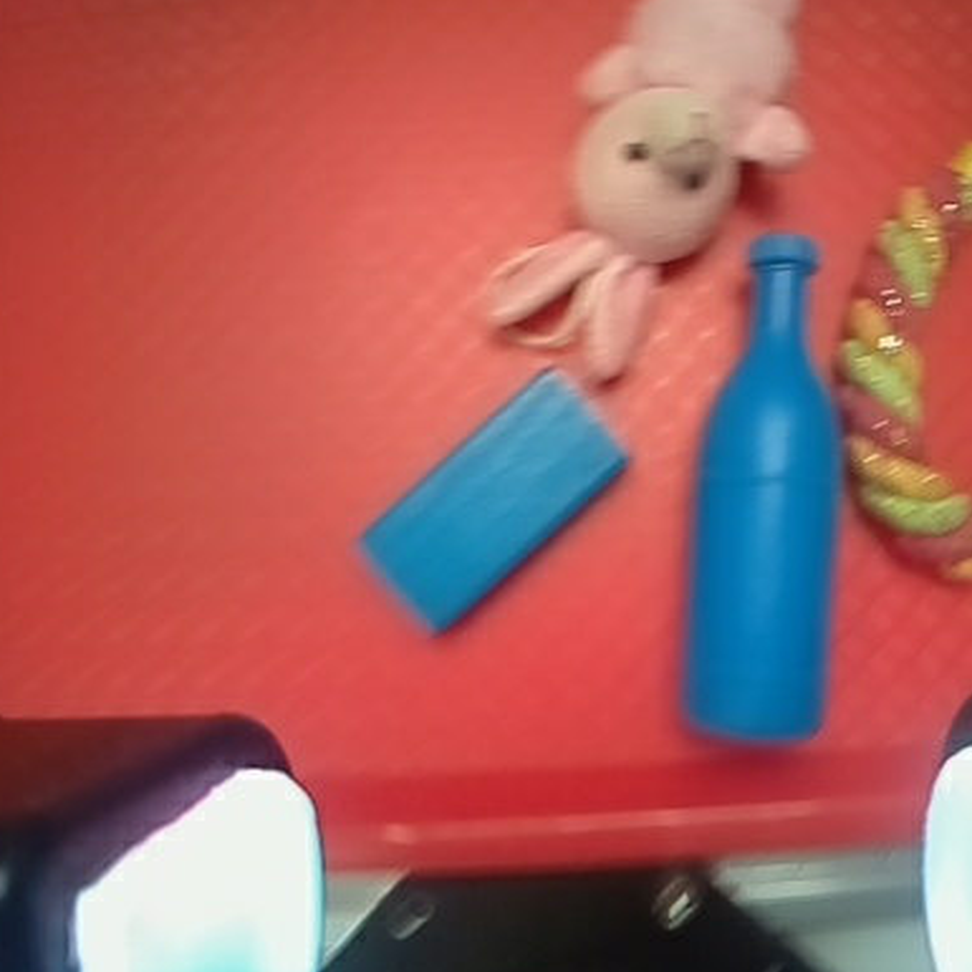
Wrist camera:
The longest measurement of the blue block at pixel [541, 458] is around 6 cm.
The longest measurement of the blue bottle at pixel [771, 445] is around 11 cm.
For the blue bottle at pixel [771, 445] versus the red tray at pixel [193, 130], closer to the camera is the blue bottle.
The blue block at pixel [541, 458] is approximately 3 cm in width.
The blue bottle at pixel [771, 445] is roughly 3 cm across.
